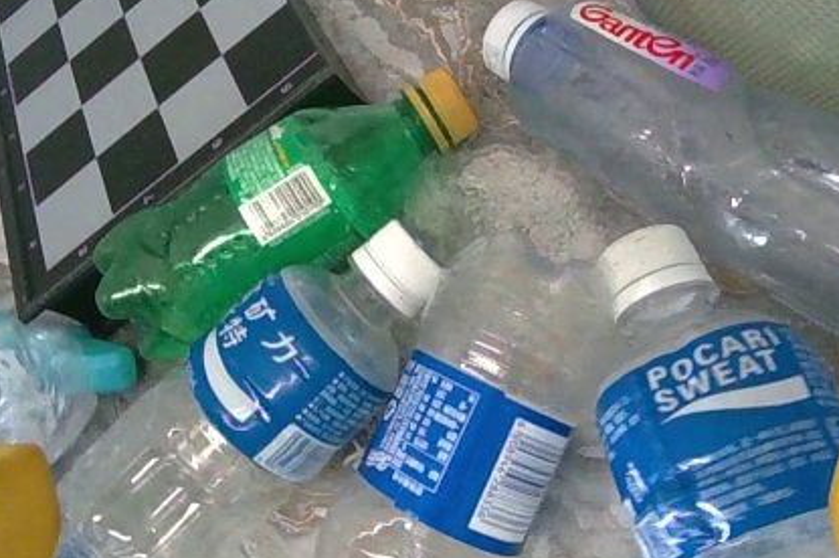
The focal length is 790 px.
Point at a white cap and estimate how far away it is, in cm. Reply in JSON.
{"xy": [651, 259], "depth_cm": 23.4}
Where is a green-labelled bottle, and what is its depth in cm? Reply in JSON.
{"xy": [324, 178], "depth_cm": 29.2}
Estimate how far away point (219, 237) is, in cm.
29.4
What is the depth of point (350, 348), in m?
0.260
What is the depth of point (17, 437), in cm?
30.0
